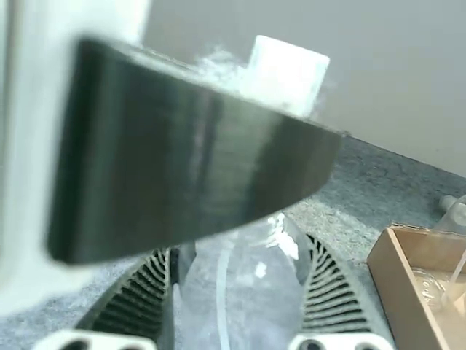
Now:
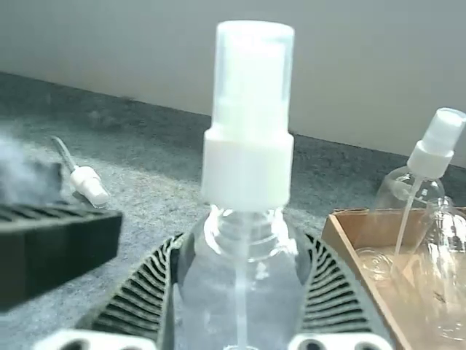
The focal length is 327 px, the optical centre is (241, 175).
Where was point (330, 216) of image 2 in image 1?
[387, 229]
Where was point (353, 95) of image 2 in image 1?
[422, 106]
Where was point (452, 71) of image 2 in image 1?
out of view
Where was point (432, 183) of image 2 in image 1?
out of view
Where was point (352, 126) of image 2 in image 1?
[415, 138]
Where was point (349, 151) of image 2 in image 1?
[407, 163]
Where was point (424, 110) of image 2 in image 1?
out of view
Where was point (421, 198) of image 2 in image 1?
out of view
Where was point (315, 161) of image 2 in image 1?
[370, 168]
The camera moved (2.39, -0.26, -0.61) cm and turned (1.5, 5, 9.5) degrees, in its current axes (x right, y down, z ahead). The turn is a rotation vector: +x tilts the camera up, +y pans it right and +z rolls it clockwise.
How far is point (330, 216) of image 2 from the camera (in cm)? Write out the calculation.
In image 1: (387, 229)
Lens distortion: small
Without the rotation = (387, 229) rotated by (-1.5, -5, -9.5) degrees = (362, 214)
Disparity in x = 362 - 330 = 32 px
Pixels from centre = 362 - 241 = 121 px
Depth = (focal length * move right - pixels from centre * move ahead) / disparity = (327 * 2.39 - 121 * (-0.61)) / 32 = (781.53 - (-73.81)) / 32 = 855.34 / 32 = 26.7 cm
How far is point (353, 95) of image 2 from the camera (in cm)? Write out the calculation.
In image 1: (422, 106)
Lens distortion: small
Without the rotation = (422, 106) rotated by (-1.5, -5, -9.5) degrees = (373, 92)
Disparity in x = 373 - 353 = 20 px
Pixels from centre = 373 - 241 = 132 px
Depth = (focal length * move right - pixels from centre * move ahead) / disparity = (327 * 2.39 - 132 * (-0.61)) / 20 = (781.53 - (-80.52)) / 20 = 862.05 / 20 = 43.1 cm
